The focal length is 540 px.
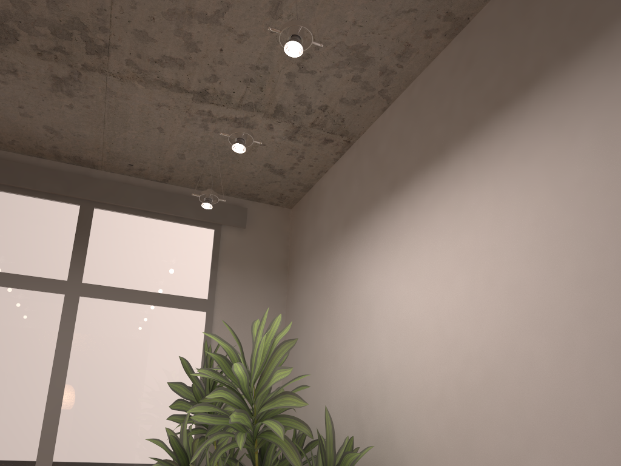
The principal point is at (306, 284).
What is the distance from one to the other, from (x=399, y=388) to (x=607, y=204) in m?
1.31

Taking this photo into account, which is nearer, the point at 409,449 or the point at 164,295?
the point at 409,449

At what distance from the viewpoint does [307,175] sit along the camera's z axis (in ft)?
13.3

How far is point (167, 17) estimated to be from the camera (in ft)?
8.41

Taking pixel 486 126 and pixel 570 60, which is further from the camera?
pixel 486 126

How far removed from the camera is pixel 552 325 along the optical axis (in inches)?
70.5

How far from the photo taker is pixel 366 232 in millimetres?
3217

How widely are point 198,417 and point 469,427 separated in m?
1.16

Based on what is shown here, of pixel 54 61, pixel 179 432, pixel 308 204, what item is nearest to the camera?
pixel 54 61

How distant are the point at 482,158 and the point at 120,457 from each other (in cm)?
304

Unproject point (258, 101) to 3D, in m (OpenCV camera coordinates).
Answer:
(-0.28, -1.09, 3.18)

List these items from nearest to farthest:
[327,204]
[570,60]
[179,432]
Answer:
[570,60] < [179,432] < [327,204]

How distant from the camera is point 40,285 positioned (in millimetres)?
3770

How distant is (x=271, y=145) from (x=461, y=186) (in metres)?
1.67

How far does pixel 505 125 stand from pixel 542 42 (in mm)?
319

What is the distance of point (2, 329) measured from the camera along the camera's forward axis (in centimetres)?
362

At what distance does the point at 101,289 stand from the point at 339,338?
5.98 feet

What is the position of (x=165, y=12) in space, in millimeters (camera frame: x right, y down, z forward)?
(-668, -1289, 2533)

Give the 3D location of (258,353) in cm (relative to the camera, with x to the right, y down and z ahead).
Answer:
(-22, 31, 246)

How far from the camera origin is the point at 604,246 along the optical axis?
1.65 metres

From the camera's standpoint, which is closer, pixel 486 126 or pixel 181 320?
pixel 486 126

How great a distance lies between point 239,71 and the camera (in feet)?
9.61

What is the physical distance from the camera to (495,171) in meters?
2.18
